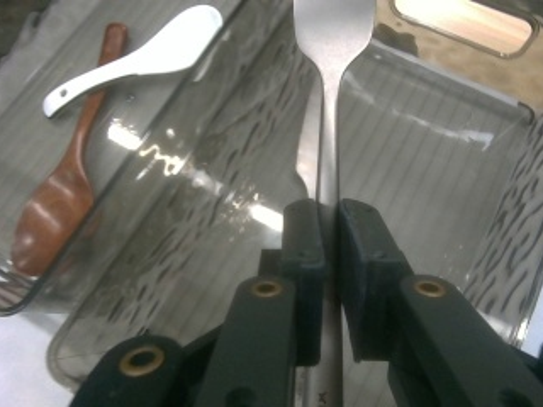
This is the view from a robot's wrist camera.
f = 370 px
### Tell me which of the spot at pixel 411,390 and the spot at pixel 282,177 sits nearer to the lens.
The spot at pixel 411,390

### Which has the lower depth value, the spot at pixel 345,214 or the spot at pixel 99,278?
The spot at pixel 345,214

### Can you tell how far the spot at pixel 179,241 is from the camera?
20.5 centimetres

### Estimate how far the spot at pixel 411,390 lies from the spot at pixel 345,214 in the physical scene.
3.8 centimetres

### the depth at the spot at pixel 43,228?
21.7 centimetres

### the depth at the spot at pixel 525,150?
22.5 centimetres

